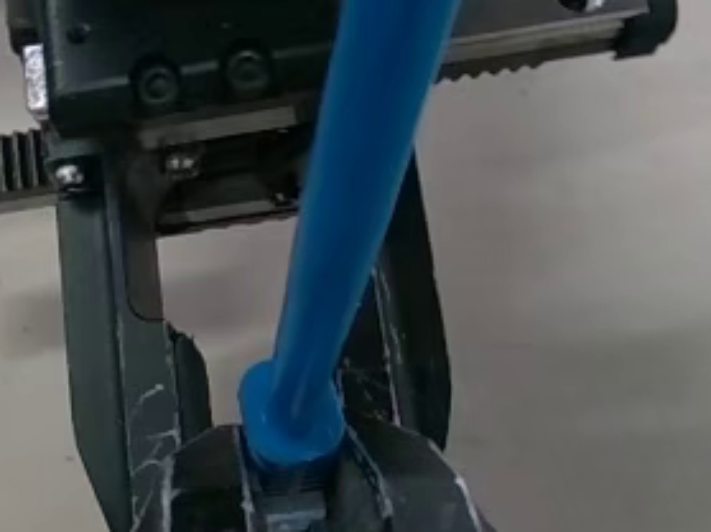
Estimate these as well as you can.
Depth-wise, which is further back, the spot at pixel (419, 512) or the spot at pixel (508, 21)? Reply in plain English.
The spot at pixel (508, 21).

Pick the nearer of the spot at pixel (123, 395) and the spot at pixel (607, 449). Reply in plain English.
The spot at pixel (123, 395), it seems.

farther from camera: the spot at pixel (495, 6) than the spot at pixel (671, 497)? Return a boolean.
False

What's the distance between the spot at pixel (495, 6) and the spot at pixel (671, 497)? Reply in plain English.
I'd say 0.076 meters.

